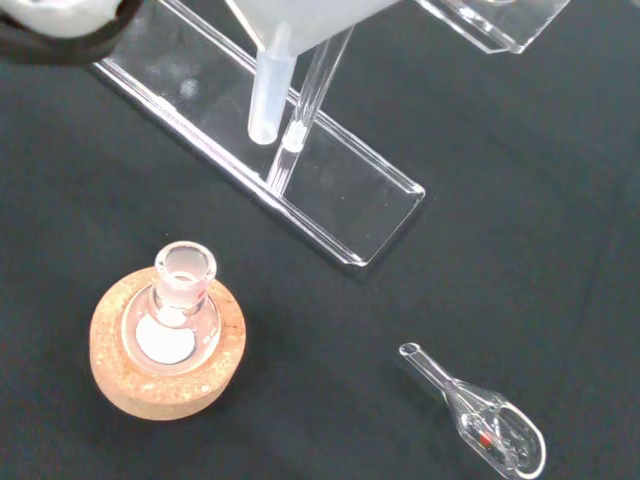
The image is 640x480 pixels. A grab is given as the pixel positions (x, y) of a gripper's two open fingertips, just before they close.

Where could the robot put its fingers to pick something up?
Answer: [[100, 286], [248, 309]]

